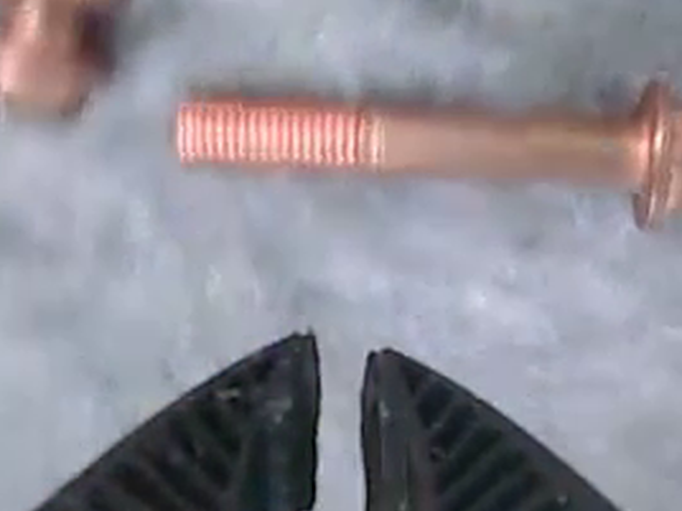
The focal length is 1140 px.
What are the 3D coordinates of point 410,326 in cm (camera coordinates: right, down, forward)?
(1.1, 1.1, 17.7)

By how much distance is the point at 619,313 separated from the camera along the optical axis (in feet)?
0.569

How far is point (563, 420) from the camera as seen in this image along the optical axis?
0.182 m

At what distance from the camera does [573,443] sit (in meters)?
0.184

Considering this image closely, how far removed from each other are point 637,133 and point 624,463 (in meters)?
0.063

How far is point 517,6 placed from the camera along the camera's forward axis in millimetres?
154

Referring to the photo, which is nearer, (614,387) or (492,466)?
(492,466)

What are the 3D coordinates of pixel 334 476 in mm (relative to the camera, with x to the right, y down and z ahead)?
(-1, 36, 190)

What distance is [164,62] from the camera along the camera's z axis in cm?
16.2

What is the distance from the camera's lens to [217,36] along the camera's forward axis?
0.523ft

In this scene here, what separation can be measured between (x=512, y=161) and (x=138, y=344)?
67mm

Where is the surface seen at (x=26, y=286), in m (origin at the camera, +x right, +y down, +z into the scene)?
(-0.048, 0.005, 0.179)

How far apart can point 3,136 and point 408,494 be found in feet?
0.286

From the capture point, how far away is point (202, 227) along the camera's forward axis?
17.2 centimetres

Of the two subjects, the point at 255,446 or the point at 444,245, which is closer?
the point at 255,446

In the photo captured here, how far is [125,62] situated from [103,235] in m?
0.028

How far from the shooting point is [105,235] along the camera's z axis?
17.4cm

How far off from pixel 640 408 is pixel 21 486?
0.334 feet

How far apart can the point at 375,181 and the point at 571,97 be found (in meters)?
0.031

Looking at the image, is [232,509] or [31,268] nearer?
[232,509]

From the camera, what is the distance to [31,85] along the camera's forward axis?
0.148m
